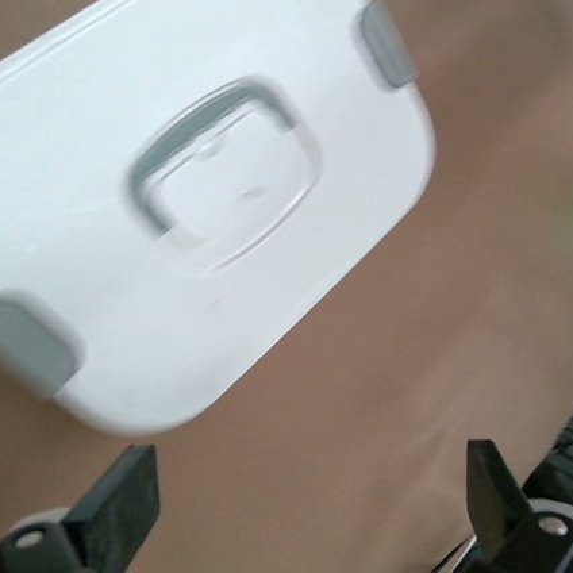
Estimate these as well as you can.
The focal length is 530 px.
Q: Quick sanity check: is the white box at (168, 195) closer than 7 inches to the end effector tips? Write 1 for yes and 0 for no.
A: 0
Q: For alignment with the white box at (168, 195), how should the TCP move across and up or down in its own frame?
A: 4.1 inches left, then 3.3 inches up
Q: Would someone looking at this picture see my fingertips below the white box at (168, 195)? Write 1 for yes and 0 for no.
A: 1
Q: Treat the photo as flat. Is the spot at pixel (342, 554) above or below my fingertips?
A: below
